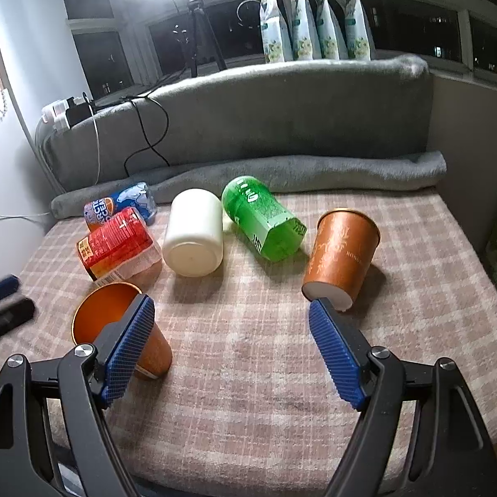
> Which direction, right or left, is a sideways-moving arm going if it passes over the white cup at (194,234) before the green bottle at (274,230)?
Right.
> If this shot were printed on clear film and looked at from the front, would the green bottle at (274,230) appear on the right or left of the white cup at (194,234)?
Right.
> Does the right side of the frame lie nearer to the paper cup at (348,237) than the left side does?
Yes.
